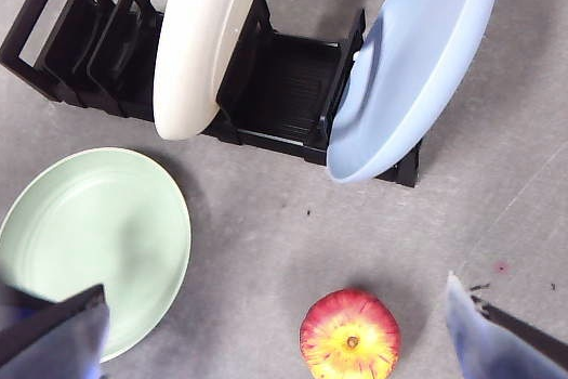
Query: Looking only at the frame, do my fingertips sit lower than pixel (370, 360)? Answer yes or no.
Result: no
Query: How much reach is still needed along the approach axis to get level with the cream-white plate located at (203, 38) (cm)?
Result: approximately 20.6 cm
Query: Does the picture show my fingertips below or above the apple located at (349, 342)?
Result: above
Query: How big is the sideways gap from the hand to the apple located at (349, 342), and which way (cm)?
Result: 4.6 cm to the right
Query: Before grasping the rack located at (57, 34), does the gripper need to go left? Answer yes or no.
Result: yes
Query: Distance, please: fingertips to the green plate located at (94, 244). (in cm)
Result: approximately 37.6 cm
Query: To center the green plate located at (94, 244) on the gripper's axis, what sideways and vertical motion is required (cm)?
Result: 17.7 cm to the left; 13.1 cm down
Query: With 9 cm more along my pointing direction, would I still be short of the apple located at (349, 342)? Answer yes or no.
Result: yes
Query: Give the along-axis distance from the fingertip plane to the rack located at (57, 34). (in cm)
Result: approximately 37.9 cm
